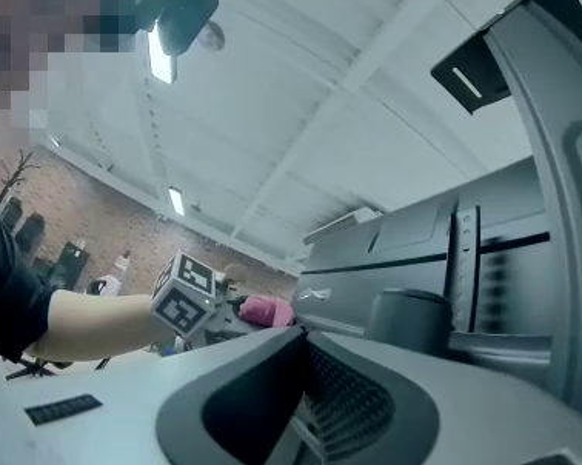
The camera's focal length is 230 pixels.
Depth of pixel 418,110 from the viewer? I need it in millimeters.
about 1268 mm
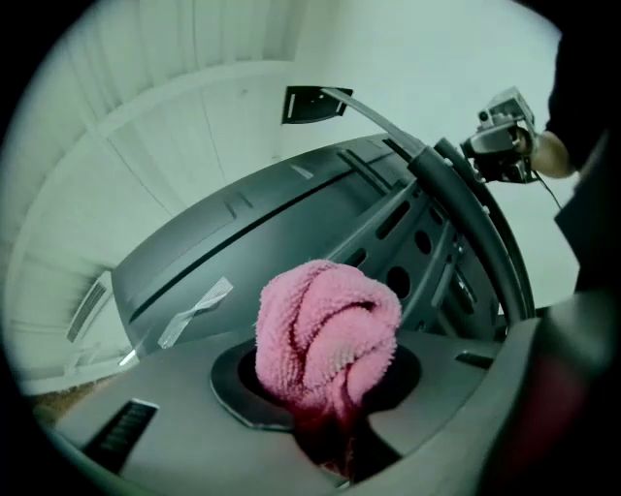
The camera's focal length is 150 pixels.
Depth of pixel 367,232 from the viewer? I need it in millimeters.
about 128 mm
